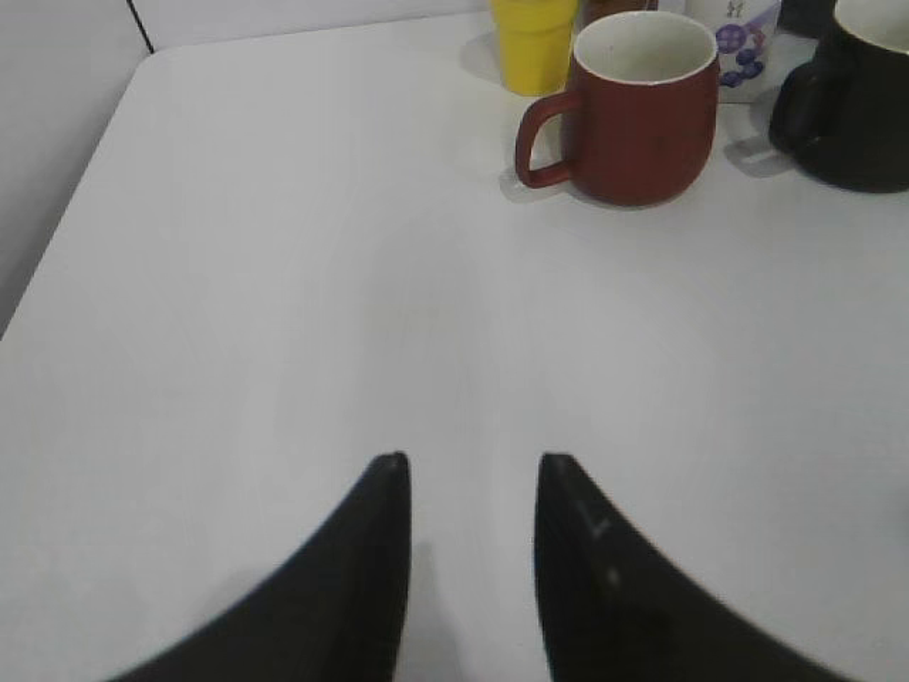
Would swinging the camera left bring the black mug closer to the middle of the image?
no
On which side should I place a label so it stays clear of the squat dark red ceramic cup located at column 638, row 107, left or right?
left
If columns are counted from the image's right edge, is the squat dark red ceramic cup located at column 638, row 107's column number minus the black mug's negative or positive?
positive
